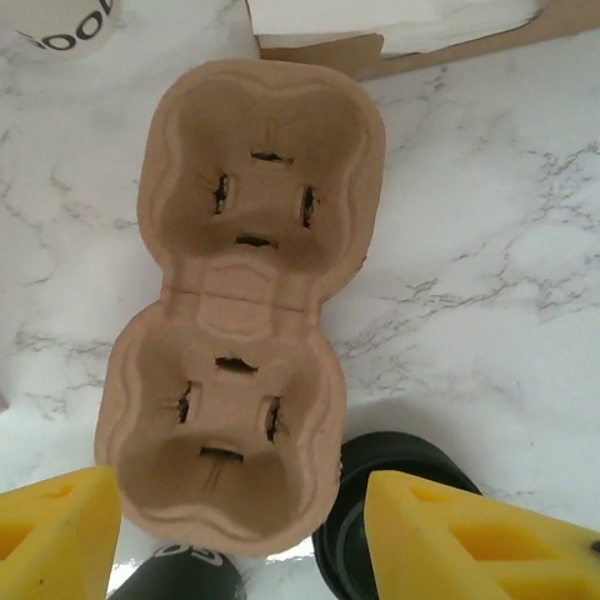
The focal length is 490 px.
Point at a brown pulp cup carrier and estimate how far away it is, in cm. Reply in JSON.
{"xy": [219, 431], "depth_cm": 25.0}
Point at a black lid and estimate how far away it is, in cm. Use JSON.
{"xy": [383, 450], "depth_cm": 25.0}
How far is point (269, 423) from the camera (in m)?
0.252
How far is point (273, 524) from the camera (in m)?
0.208
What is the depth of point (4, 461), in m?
0.311
